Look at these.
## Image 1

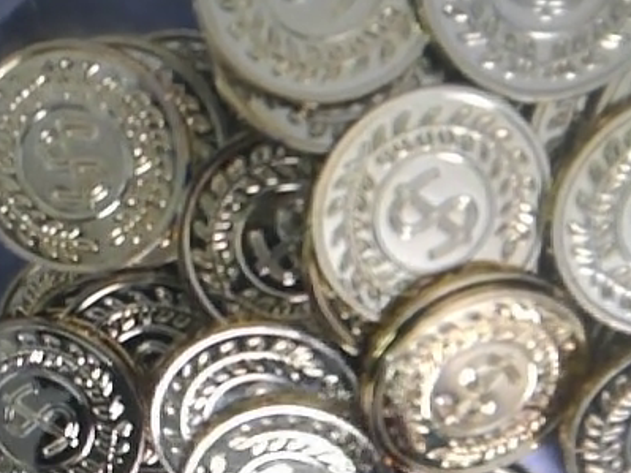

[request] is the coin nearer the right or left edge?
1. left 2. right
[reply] 2
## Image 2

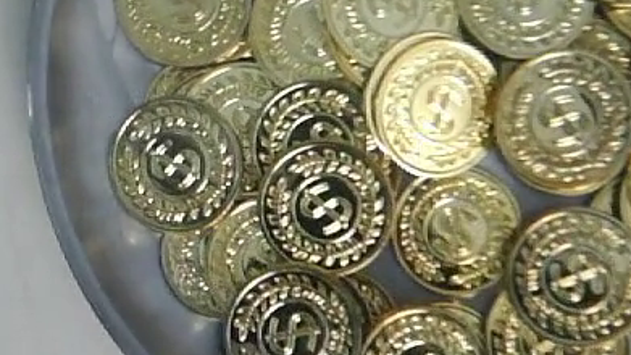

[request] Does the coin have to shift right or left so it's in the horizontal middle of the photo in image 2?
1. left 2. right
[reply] 2
